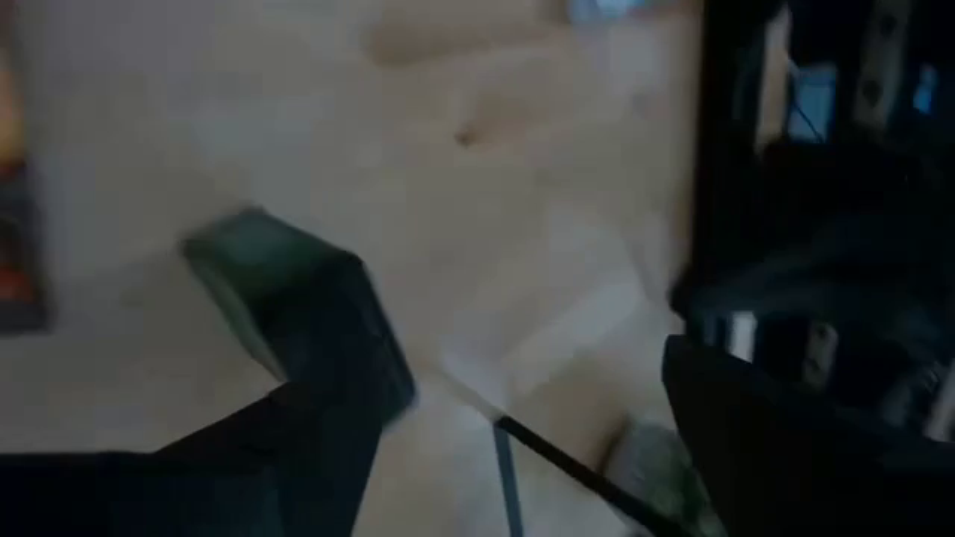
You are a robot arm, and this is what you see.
How far away from the viewer does the box at x=285, y=291 sit (mm)?
=> 120 millimeters
Check whether the box at x=285, y=291 lies right of the TCP. (Y/N)
=> N
in gripper frame, up/down to the box at x=285, y=291 (mm)?
=> up by 8 millimeters
